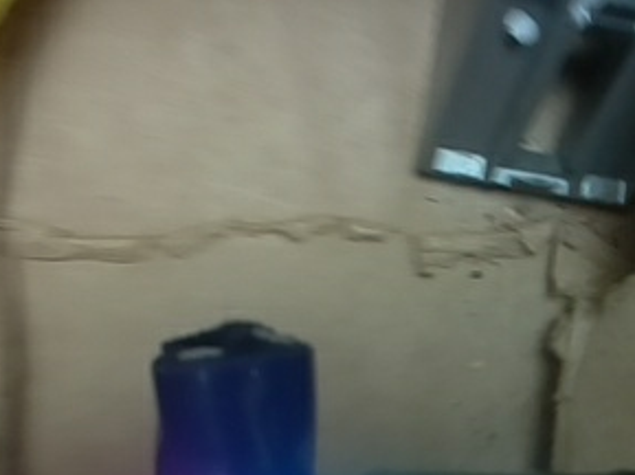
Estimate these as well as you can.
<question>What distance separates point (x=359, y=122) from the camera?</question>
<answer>approx. 147 millimetres</answer>
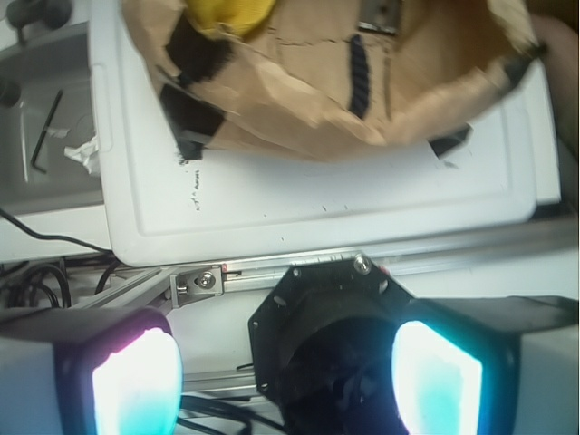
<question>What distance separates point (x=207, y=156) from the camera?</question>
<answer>approx. 288 millimetres</answer>
